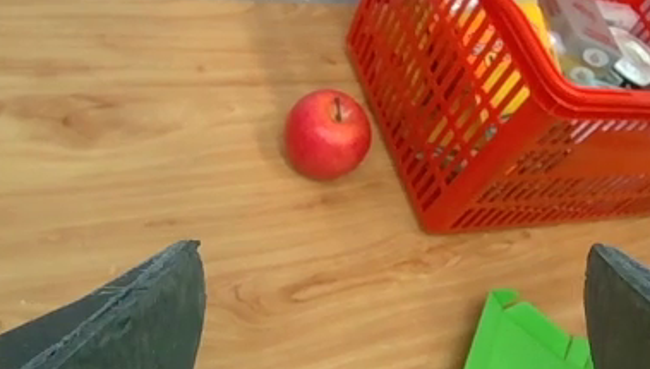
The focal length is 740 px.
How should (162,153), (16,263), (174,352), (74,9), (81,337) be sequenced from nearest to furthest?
1. (81,337)
2. (174,352)
3. (16,263)
4. (162,153)
5. (74,9)

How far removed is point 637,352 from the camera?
0.112 m

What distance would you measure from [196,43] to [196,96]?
0.070m

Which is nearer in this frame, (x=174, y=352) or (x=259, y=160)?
(x=174, y=352)

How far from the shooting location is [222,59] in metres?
0.738

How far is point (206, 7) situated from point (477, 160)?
337 mm

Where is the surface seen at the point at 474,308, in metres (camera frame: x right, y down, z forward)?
(0.138, 0.113, 0.674)

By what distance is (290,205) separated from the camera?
66.3 cm

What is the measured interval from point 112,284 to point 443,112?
0.549m

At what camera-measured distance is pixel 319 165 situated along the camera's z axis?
65.6 centimetres

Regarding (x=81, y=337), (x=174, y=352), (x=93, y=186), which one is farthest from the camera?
(x=93, y=186)

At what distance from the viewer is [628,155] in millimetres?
644

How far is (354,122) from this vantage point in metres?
0.658

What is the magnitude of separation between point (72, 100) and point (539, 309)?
1.519 feet

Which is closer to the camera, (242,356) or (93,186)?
(242,356)

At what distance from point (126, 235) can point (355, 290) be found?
19.2 cm

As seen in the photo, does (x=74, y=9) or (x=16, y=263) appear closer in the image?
(x=16, y=263)

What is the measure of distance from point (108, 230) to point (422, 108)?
290 millimetres

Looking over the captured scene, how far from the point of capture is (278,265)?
621 mm

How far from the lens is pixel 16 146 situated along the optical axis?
0.594 meters

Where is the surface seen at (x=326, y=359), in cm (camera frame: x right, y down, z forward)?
(0.3, 13.7, 58.5)

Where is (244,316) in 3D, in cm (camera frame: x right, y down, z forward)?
(-6.0, 10.1, 58.1)

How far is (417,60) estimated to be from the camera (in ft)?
2.214
